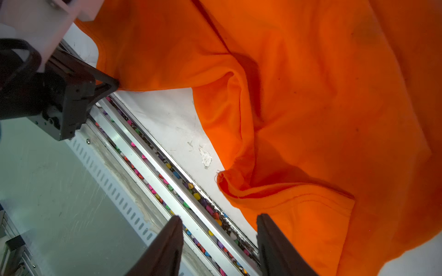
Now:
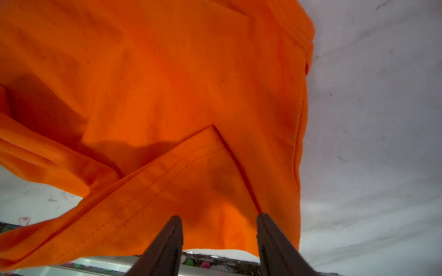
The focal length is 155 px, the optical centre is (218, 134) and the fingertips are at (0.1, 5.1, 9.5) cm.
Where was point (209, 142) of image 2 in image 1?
[341, 204]
